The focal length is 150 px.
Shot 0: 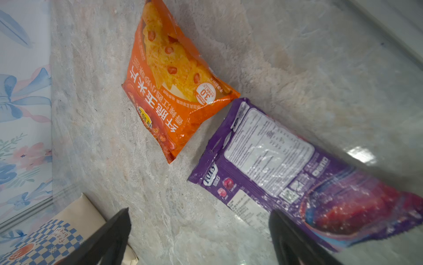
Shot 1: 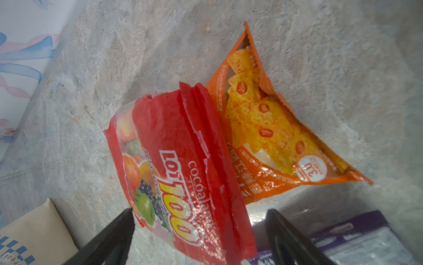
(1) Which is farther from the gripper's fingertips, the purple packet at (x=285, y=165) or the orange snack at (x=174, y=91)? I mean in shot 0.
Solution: orange snack
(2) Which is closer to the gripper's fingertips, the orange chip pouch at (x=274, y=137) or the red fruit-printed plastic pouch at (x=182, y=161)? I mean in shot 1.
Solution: red fruit-printed plastic pouch
